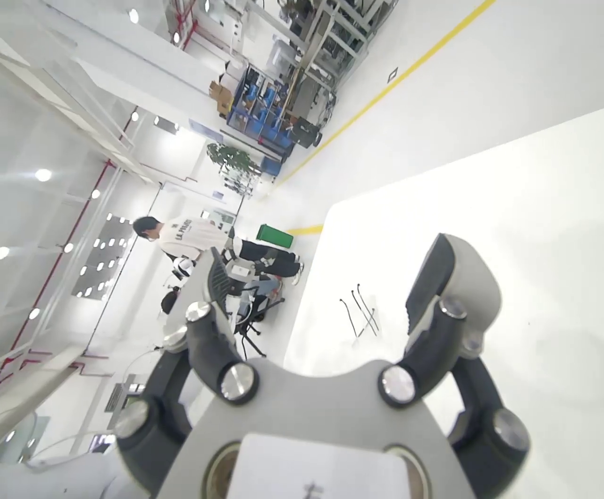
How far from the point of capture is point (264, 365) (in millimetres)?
61

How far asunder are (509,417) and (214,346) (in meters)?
0.092

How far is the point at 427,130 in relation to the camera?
4.803 feet

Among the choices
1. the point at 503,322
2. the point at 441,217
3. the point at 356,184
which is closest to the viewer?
the point at 503,322

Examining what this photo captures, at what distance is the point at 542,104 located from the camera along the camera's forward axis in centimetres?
91.1

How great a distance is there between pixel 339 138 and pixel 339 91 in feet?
4.799

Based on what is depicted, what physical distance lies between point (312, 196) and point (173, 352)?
2.884 metres

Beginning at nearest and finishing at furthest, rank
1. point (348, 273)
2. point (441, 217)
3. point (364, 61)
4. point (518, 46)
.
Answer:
point (441, 217), point (348, 273), point (518, 46), point (364, 61)

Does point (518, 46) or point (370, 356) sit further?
point (518, 46)

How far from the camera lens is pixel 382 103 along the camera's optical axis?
7.057 ft

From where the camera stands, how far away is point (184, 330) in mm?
78

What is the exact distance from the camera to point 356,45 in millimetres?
3305

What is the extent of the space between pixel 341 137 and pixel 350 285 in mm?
2646

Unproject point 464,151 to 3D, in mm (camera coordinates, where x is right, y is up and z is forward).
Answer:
(799, 453, 1165)

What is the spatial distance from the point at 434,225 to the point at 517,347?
0.202 m

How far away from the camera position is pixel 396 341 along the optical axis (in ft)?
1.202

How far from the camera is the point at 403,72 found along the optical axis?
6.604 feet

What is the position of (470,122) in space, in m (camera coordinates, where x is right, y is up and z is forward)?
(0.854, 0.628, 1.195)

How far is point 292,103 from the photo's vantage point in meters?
4.051

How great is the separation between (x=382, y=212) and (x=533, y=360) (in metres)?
0.361

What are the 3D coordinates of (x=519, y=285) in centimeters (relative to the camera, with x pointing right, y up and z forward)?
(23.7, -6.3, 25.0)

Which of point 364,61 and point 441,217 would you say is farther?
point 364,61

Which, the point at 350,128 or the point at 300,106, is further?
the point at 300,106
